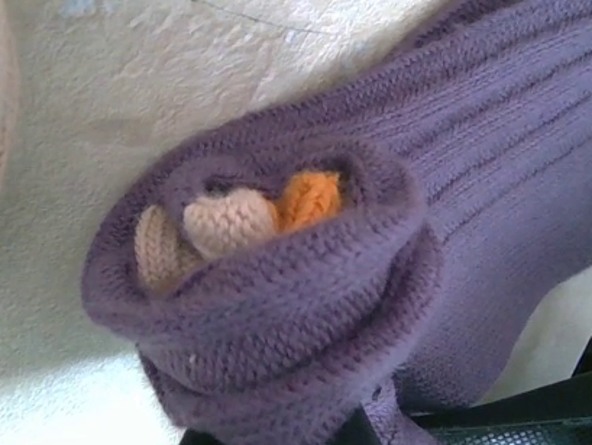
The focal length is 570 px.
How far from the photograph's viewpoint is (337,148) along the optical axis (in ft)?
0.278

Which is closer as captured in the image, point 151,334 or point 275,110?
point 151,334

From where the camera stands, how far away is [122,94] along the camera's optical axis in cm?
8.2

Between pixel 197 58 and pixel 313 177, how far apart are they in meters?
0.027

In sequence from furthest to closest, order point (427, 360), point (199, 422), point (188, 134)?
1. point (427, 360)
2. point (188, 134)
3. point (199, 422)

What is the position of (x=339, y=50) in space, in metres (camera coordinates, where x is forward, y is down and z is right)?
(0.097, -0.030, 0.008)

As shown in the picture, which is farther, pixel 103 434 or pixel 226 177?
pixel 103 434

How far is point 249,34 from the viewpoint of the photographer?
0.289 ft

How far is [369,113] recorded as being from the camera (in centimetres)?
9.4

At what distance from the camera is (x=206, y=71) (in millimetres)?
87

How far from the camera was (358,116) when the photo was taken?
93 millimetres

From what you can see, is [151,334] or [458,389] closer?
[151,334]

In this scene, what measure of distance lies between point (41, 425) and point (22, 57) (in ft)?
0.209

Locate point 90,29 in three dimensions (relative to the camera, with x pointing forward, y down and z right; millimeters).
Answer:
(76, -27, -29)

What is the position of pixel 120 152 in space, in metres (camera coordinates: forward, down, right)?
(0.086, -0.011, -0.027)

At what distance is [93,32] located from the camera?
0.077 m

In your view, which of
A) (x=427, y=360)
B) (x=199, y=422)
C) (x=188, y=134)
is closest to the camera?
(x=199, y=422)

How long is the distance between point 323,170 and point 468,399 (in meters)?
0.080

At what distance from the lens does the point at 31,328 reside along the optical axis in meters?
0.090

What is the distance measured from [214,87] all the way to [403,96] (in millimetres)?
32

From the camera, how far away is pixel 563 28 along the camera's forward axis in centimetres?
10.3

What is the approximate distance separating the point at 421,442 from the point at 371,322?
0.047m
